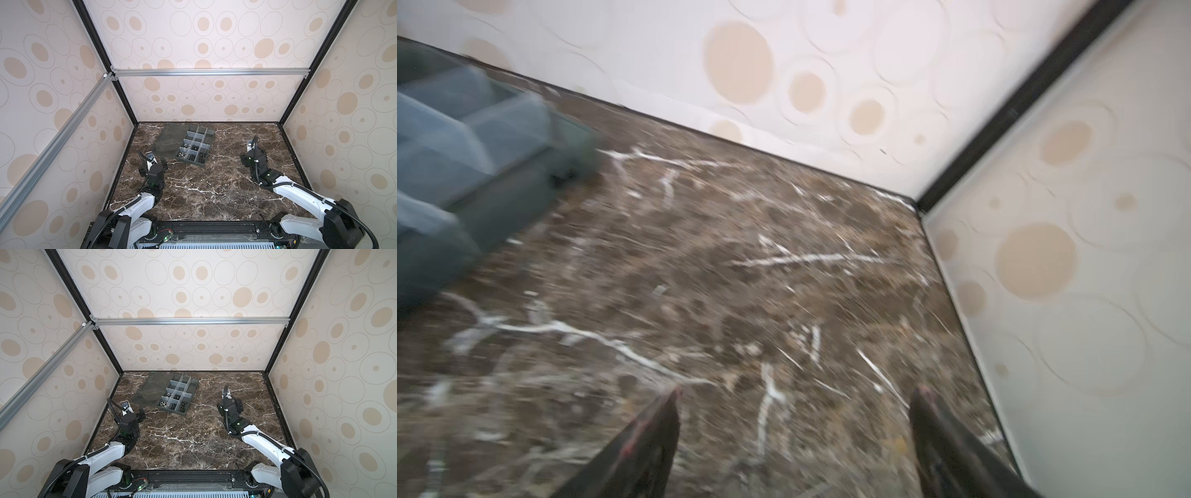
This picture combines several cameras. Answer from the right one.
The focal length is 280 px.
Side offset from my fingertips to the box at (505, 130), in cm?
left: 28.9
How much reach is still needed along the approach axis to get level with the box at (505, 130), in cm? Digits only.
23.0
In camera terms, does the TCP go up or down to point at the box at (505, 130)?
up
